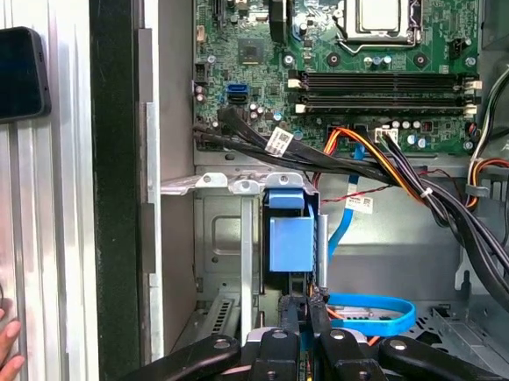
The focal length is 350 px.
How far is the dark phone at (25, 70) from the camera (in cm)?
30.3
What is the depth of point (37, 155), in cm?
32.0
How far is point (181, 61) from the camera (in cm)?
26.5
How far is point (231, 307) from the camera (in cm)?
29.6
